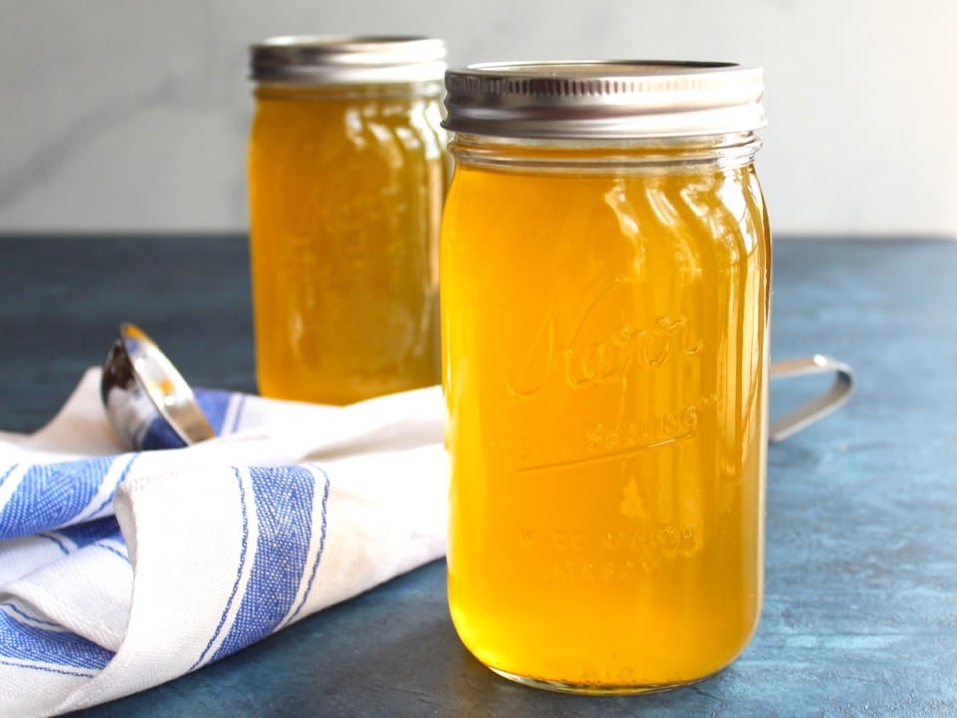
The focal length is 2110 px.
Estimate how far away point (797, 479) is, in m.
0.792
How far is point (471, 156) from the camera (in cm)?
59.3
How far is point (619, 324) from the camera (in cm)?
58.0
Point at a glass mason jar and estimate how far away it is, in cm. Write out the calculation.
Pixel: (604, 371)
Edges: (604, 67), (604, 690)
Size in the image = 690 - 67 = 623 px
Actual size ≈ 17.5 cm
Distance = focal length * actual size / size in the image = 2110 * 17.5 / 623 = 59.3 cm
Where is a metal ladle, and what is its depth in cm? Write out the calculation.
Pixel: (177, 406)
Edges: (100, 394), (847, 394)
Size in the image = 847 - 100 = 747 px
Actual size ≈ 28.1 cm
Distance = focal length * actual size / size in the image = 2110 * 28.1 / 747 = 79.4 cm
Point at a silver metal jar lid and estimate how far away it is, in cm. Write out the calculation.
Pixel: (604, 99)
Edges: (446, 99), (760, 99)
Size in the image = 760 - 446 = 314 px
Actual size ≈ 8.5 cm
Distance = focal length * actual size / size in the image = 2110 * 8.5 / 314 = 57.1 cm
